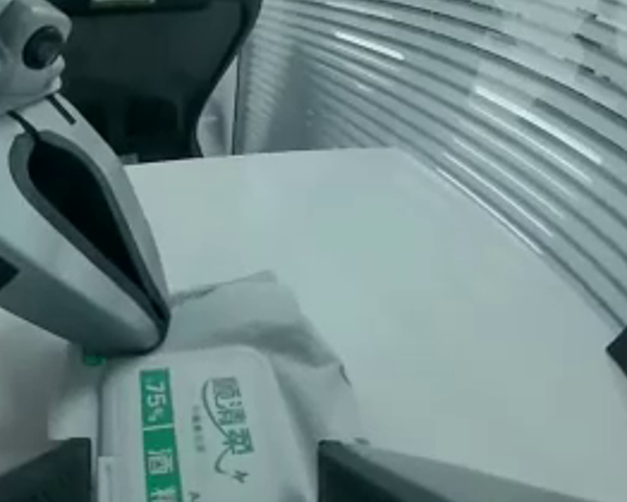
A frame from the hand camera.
Operator: Does pixel (x=321, y=256) appear deeper in the image than pixel (x=75, y=393)?
Robot: yes
Operator: Tell me: the worktop located at (x=439, y=276) or pixel (x=125, y=22), which is nearer the camera? Tell me briefly.
Robot: Closer: the worktop located at (x=439, y=276)
Operator: Report the depth value at pixel (x=147, y=271). Tell me briefly.
Robot: About 134 mm from the camera.
Operator: I'd like the distance from the camera to pixel (x=101, y=472). Tell me briefly.
Robot: About 89 mm from the camera.
